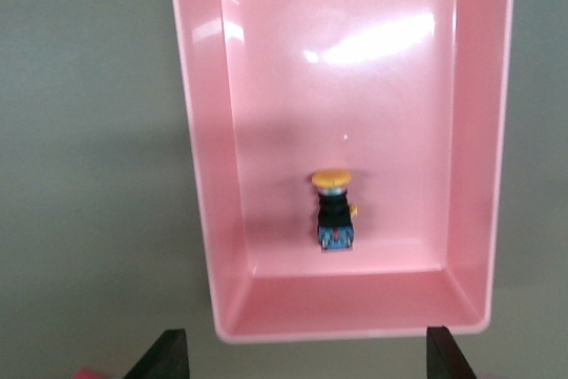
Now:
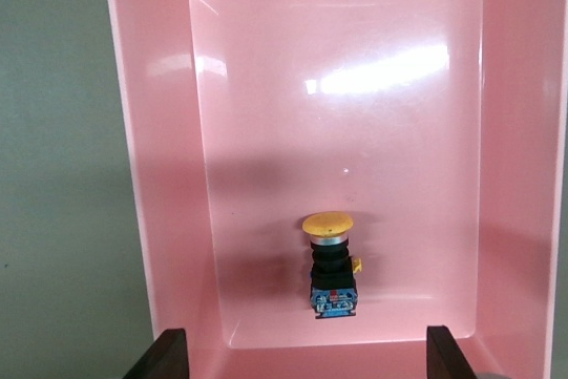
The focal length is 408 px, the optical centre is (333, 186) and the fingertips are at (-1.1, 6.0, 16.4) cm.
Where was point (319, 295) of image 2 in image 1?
[324, 232]
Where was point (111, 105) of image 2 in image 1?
[159, 83]
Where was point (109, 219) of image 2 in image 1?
[157, 175]
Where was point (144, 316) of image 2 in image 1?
[187, 253]
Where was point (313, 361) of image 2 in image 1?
[319, 286]
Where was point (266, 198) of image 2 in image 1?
[283, 157]
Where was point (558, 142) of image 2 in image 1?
[499, 118]
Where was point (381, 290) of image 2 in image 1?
[372, 231]
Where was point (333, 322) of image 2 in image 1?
[335, 254]
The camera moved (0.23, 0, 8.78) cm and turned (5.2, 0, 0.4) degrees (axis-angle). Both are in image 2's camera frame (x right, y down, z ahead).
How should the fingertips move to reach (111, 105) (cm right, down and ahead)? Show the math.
Same point in image 1: (159, 83)
Lens distortion: small
Without the rotation = (159, 83) rotated by (-5.2, 0, -0.4) degrees = (162, 123)
Shift in x = 162 − 111 = 51 px
Pixels from centre = 162 − 333 = -171 px
Depth = (focal length × move right − pixels from centre × move ahead) ÷ shift = (408 × 0.23 − (-171) × 8.78) ÷ 51 = (93.84 − (-1501.38)) ÷ 51 = 1595.22 ÷ 51 = 31.3 cm
Right of the camera ≈ -17.3 cm
Down from the camera ≈ -6.3 cm
From the fingertips = (right, down, depth) − fingertips = (-17.3, -6.3, 31.3) − (-1.1, 6.0, 16.4) = (-16.2, -12.3, 14.9) cm
Would the fingertips close on that exact spot? no
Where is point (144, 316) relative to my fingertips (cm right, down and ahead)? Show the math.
Same point in image 1: (187, 253)
Lens distortion: small
Without the rotation = (187, 253) rotated by (-5.2, 0, -0.4) degrees = (185, 293)
Shift in x = 185 − 144 = 41 px
Pixels from centre = 185 − 333 = -148 px
Depth = (focal length × move right − pixels from centre × move ahead) ÷ shift = (408 × 0.23 − (-148) × 8.78) ÷ 41 = (93.84 − (-1299.44)) ÷ 41 = 1393.28 ÷ 41 = 34.0 cm
Right of the camera ≈ -15.9 cm
Down from the camera ≈ 10.9 cm
From the fingertips = (right, down, depth) − fingertips = (-15.9, 10.9, 34.0) − (-1.1, 6.0, 16.4) = (-14.8, 4.9, 17.6) cm
Would the fingertips close on that exact spot? no
